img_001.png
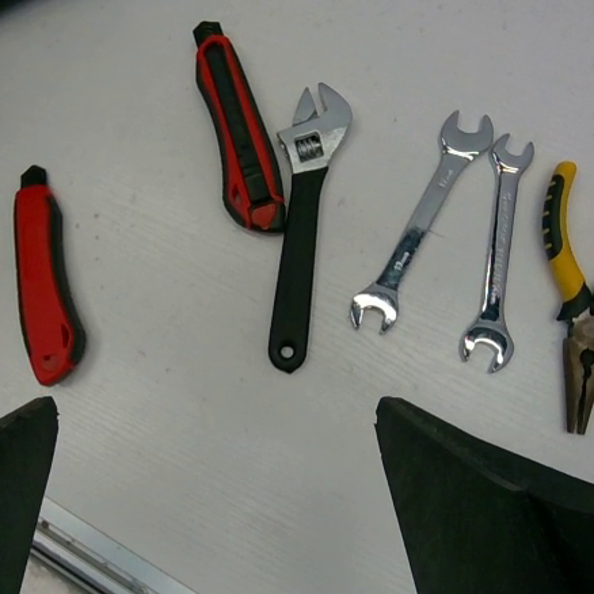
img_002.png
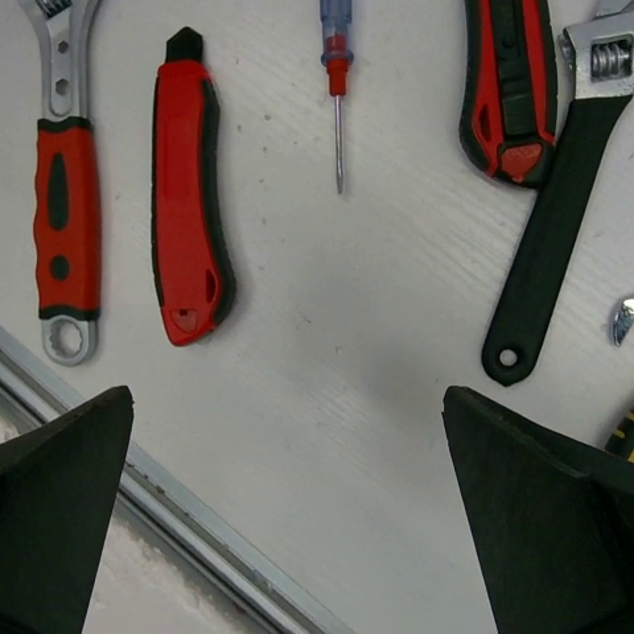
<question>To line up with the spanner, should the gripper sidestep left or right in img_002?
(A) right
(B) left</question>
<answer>A</answer>
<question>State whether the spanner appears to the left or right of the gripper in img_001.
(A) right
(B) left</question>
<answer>A</answer>
